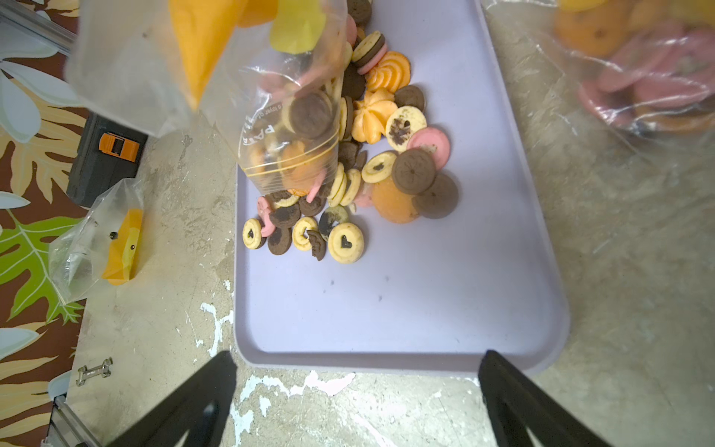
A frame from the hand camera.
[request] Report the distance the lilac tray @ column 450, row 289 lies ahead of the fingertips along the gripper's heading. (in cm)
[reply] About 6.6 cm along the axis.
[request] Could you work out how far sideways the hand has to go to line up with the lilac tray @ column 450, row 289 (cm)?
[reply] Something like 6.1 cm right.
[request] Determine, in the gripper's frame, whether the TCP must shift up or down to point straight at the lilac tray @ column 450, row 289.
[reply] You'd move down.
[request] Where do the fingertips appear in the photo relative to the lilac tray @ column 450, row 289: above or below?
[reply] The fingertips appear below the lilac tray @ column 450, row 289 in the photo.
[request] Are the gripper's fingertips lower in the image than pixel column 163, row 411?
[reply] No.
